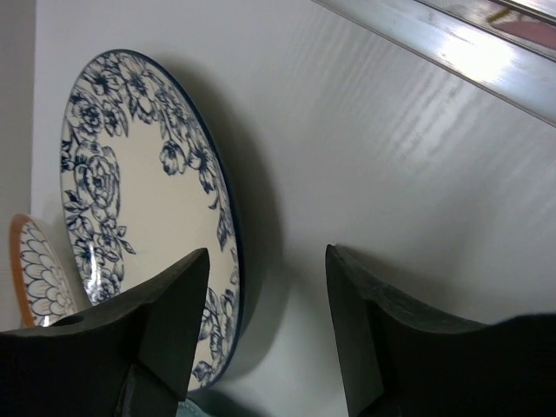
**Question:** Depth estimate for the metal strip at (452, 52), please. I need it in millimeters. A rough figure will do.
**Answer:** 111

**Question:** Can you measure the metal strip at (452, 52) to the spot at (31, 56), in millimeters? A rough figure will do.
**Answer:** 428

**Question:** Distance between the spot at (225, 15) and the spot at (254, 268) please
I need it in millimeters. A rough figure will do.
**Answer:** 131

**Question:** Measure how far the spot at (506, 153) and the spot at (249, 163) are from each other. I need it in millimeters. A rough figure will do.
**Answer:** 111

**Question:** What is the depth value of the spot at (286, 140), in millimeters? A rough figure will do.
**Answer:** 159

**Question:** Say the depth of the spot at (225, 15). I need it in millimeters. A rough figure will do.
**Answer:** 170

